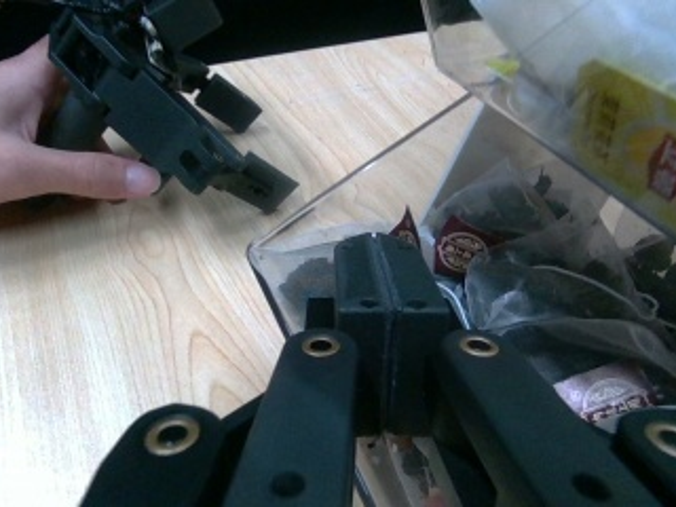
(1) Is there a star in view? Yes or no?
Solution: No.
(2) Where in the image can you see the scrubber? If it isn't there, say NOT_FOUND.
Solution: NOT_FOUND
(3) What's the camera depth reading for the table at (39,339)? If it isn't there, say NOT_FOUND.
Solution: Relative to the camera, the table at (39,339) sits at a depth of 20.0 centimeters.
